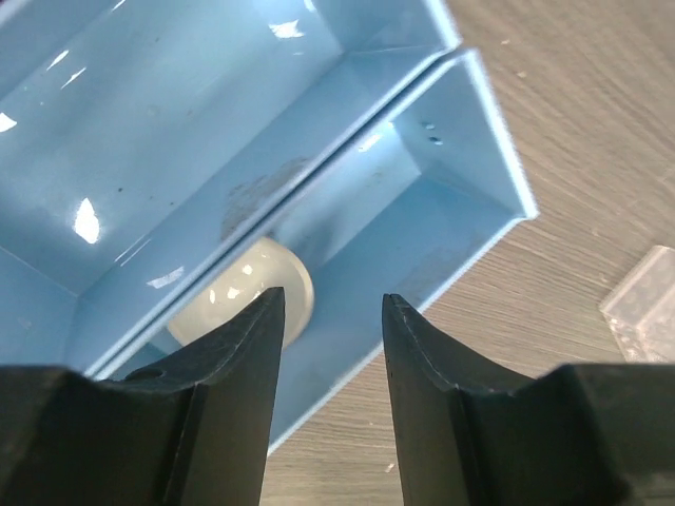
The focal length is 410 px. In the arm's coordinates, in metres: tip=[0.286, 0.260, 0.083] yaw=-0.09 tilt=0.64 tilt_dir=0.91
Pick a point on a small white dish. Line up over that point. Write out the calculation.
Small white dish: pixel (268, 266)
Where the gripper would land: (300, 266)
Error right in the picture ≈ -0.014 m
Error up in the picture ≈ 0.001 m
Picture right, in the arm's axes = (cos(yaw), sin(yaw)) = (cos(-0.09), sin(-0.09)) = (0.996, -0.090)
Picture up, in the arm's axes = (-sin(yaw), cos(yaw)) = (0.090, 0.996)
Move = error right × picture right + error up × picture up = -0.014 × (0.996, -0.090) + 0.001 × (0.090, 0.996) = (-0.014, 0.002) m
Target = tip + move = (0.286, 0.260) + (-0.014, 0.002) = (0.272, 0.262) m
Length of the move = √((-0.014)² + 0.002²) = 0.014 m
Lined up before moving (within 0.02 m)? 0.014 < 0.02, so yes
